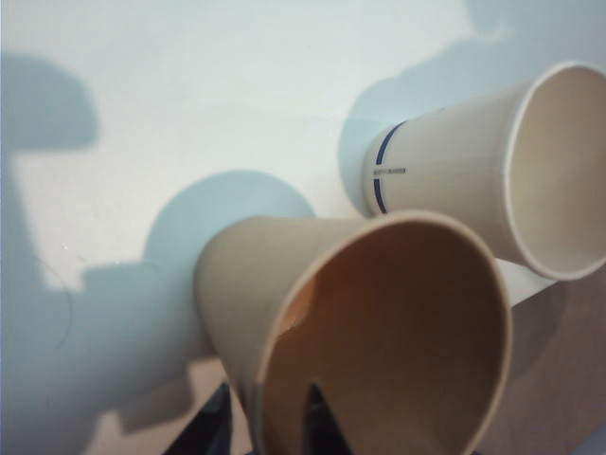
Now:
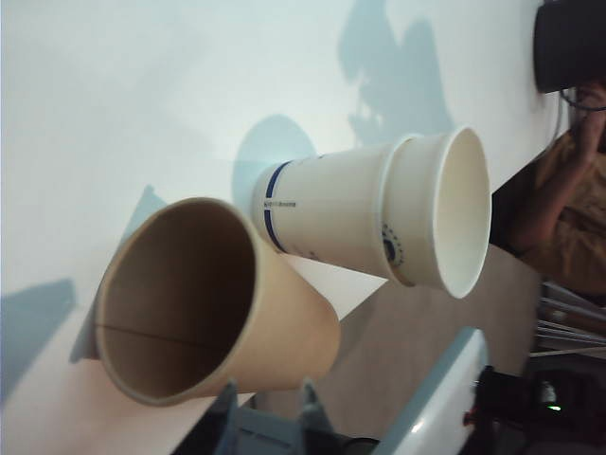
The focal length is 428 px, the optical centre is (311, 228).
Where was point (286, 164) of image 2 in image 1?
[399, 126]
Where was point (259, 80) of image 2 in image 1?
[375, 29]
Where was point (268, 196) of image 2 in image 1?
[378, 163]
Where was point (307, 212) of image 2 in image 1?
[417, 180]
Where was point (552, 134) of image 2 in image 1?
out of view
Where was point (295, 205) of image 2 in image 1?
[405, 171]
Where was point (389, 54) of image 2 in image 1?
out of view
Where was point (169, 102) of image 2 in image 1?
[264, 58]
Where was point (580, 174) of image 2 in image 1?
out of view
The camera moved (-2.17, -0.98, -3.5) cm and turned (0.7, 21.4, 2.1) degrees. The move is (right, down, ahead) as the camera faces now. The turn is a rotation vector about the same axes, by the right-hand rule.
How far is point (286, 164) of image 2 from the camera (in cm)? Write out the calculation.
Same point in image 1: (399, 126)
Lens distortion: small
Without the rotation = (399, 126) rotated by (-0.7, -21.4, -2.1) degrees = (234, 132)
Shift in x = 234 - 286 = -52 px
Pixels from centre = 234 - 311 = -77 px
Depth = (focal length * move right - pixels from centre * move ahead) / shift = (428 * (-2.17) - (-77) * (-3.5)) / (-52) = (-928.76 - 269.5) / (-52) = -1198.26 / (-52) = 23.0 cm
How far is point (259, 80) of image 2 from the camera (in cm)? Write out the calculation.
Same point in image 1: (375, 29)
Lens distortion: small
Without the rotation = (375, 29) rotated by (-0.7, -21.4, -2.1) degrees = (206, 33)
Shift in x = 206 - 259 = -53 px
Pixels from centre = 206 - 311 = -105 px
Depth = (focal length * move right - pixels from centre * move ahead) / shift = (428 * (-2.17) - (-105) * (-3.5)) / (-53) = (-928.76 - 367.5) / (-53) = -1296.26 / (-53) = 24.5 cm
